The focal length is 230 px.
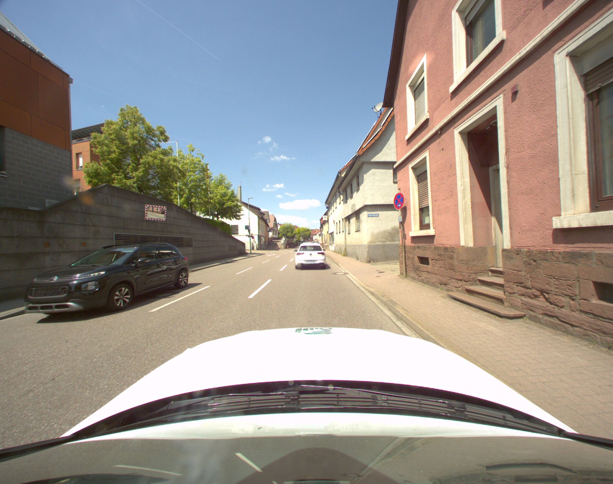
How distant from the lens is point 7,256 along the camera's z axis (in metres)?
6.82

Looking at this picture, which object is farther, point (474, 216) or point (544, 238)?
point (474, 216)

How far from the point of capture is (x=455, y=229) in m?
5.26

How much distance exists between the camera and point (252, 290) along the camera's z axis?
24.0ft

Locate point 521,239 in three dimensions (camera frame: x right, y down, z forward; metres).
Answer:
(3.35, -0.01, 3.65)

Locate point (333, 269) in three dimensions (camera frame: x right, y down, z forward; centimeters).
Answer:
(125, 158, 1283)

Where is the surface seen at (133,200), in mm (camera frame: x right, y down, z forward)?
(-9118, -2056, 11778)

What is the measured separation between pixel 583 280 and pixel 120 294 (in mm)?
8537

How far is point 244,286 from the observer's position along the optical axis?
7947mm

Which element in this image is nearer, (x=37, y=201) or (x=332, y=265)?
(x=37, y=201)

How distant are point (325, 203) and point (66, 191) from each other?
2859 centimetres

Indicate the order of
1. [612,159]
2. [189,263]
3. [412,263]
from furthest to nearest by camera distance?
[189,263]
[412,263]
[612,159]

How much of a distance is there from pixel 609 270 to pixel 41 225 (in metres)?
13.4

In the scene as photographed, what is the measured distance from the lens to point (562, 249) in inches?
121

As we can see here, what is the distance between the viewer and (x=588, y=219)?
2.71 m

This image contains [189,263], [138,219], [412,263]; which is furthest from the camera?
[138,219]

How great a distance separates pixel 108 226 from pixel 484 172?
13982mm

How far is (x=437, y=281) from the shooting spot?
19.9ft

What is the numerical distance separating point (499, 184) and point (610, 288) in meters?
2.01

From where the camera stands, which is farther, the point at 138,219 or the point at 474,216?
the point at 138,219

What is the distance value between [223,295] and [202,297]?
0.55 metres

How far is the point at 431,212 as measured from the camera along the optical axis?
6.28 metres

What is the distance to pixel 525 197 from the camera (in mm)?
3541
